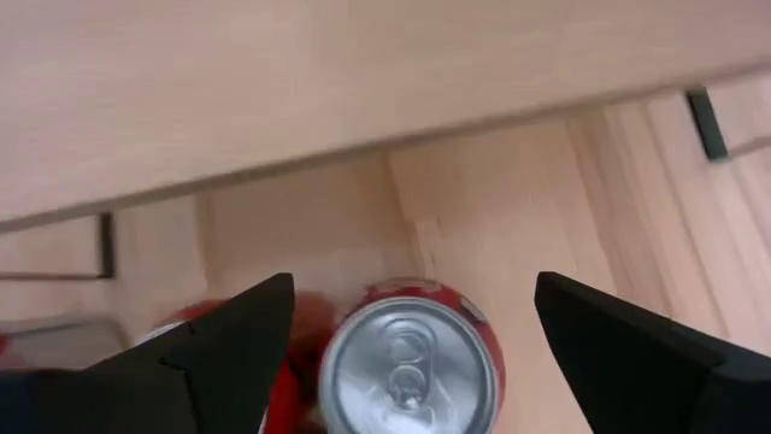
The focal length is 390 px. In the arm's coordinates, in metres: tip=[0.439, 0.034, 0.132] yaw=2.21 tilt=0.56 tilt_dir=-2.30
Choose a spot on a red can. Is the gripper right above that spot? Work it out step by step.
Red can: at (410, 355)
Spot straight below the gripper: (421, 286)
Gap right in the image ≈ -0.004 m
Gap up in the image ≈ -0.022 m
Image right, in the arm's axes = (cos(yaw), sin(yaw)) = (cos(2.21), sin(2.21)) = (-0.597, 0.803)
Image up, in the arm's axes = (-sin(yaw), cos(yaw)) = (-0.803, -0.597)
Move = gap right × image right + gap up × image up = -0.004 × (-0.597, 0.803) + (-0.022) × (-0.803, -0.597) = (0.020, 0.010) m
Target = tip + move = (0.439, 0.034) + (0.020, 0.010) = (0.459, 0.044) m
Length of the move = √(0.020² + 0.010²) = 0.022 m
Lined up (within 0.02 m)? 0.022 ≥ 0.02, so no
